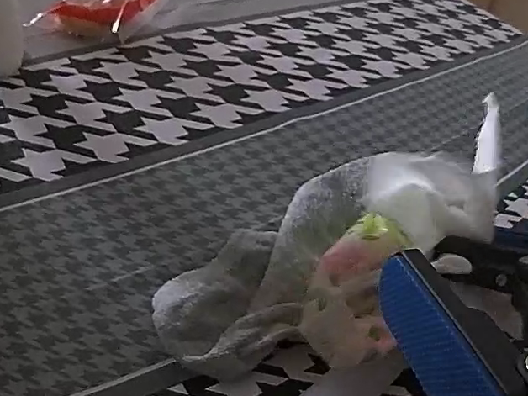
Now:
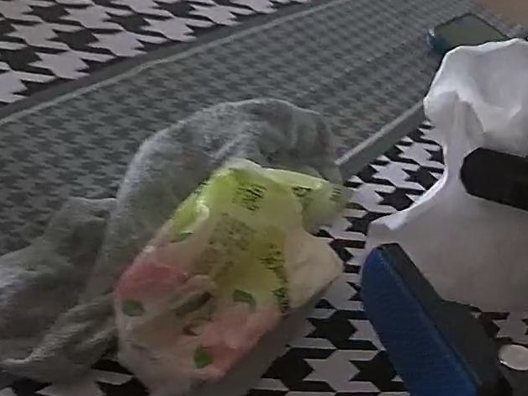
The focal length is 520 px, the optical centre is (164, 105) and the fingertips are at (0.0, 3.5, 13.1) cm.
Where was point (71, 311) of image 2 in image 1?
[241, 319]
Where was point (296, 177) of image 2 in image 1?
[433, 220]
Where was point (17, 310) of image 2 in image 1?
[197, 317]
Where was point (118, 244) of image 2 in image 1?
[282, 267]
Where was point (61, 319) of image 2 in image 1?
[233, 325]
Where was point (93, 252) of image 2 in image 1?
[259, 274]
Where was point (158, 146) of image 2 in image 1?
[313, 190]
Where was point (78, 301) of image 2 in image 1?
[247, 311]
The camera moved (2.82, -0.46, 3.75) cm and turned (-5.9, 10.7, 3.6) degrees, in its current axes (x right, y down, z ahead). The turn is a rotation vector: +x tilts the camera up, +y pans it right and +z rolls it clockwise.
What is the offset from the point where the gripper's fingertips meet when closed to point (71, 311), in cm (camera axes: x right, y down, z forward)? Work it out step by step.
Match in image 1: (241, 319)
Lens distortion: too large to triangulate
Estimated depth ~ 15.2 cm
Right of the camera ~ -2.9 cm
Down from the camera ~ 6.5 cm
Offset = (right, down, depth) - fingertips = (-2.9, 6.5, 15.2) - (0.0, 3.5, 13.1) = (-2.9, 3.0, 2.1) cm
Between the fingers? no
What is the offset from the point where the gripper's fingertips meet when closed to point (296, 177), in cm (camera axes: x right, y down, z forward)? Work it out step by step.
Match in image 1: (433, 220)
Lens distortion: too large to triangulate
Estimated depth ~ 17.0 cm
Right of the camera = (x - centre x) * depth / focal length = (296 - 164) * 17.0 / 520 = 4.3 cm
Down from the camera = (y - centre y) * depth / focal length = (177 - 105) * 17.0 / 520 = 2.4 cm
Offset = (right, down, depth) - fingertips = (4.3, 2.4, 17.0) - (0.0, 3.5, 13.1) = (4.3, -1.1, 3.9) cm
Between the fingers? no
